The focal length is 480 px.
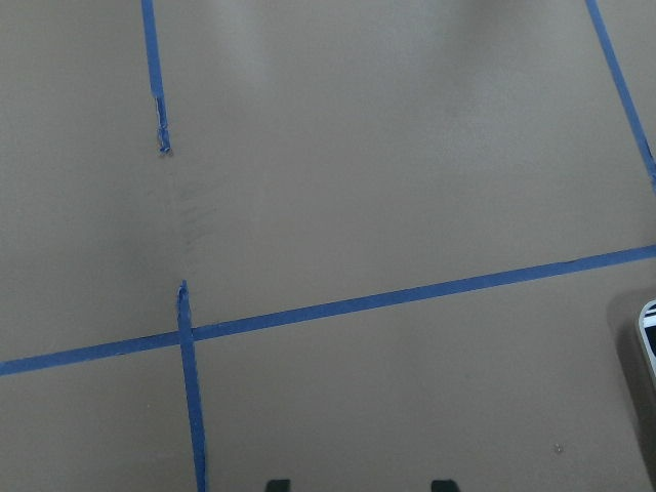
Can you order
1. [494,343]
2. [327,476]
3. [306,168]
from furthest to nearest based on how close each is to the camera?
1. [306,168]
2. [494,343]
3. [327,476]

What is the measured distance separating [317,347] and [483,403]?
13.1 cm

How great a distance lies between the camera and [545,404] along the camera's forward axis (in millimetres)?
358

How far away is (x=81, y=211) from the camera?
0.377 m

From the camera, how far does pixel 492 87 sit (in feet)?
1.361

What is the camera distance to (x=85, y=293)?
0.363 m

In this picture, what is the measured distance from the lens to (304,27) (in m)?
0.421

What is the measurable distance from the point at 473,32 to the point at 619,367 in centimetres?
30.7

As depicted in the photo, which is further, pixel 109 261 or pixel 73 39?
pixel 73 39

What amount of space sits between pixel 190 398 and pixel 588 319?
31.1 centimetres

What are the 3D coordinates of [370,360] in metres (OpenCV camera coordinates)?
(0.032, 0.084, 0.361)

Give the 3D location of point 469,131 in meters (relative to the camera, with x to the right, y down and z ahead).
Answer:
(0.120, -0.099, 0.405)

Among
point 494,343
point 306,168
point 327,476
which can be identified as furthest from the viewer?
point 306,168

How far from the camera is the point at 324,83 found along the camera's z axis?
0.410m

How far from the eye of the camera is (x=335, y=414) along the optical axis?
351 mm

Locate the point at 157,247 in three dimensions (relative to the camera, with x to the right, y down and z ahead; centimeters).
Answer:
(-13.4, -0.1, 37.3)

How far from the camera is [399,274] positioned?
0.376 metres

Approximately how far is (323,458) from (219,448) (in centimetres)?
7.5

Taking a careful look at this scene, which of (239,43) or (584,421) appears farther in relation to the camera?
(239,43)

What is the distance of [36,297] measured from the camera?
1.185 ft

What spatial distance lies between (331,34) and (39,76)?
0.825ft

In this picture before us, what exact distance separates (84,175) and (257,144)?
14.1 cm

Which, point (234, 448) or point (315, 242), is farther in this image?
point (315, 242)
